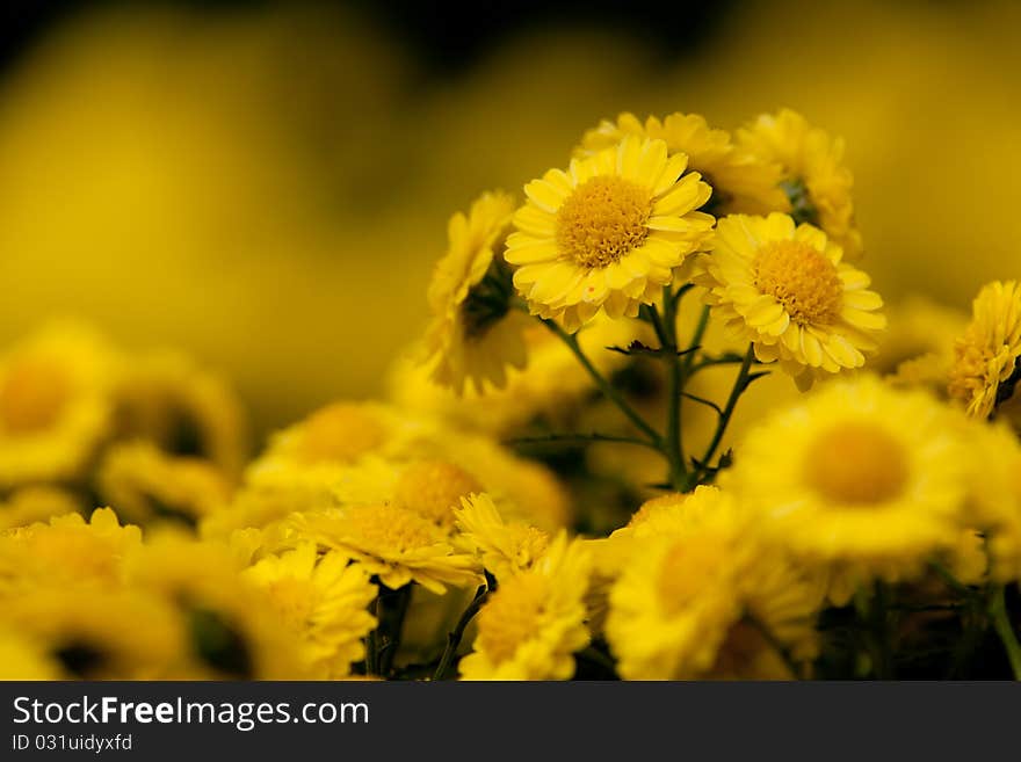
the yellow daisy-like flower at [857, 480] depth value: 24 centimeters
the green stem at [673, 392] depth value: 32 centimeters
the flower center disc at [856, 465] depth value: 24 centimeters
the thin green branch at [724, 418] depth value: 31 centimeters
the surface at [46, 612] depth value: 24 centimeters
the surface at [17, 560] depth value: 27 centimeters
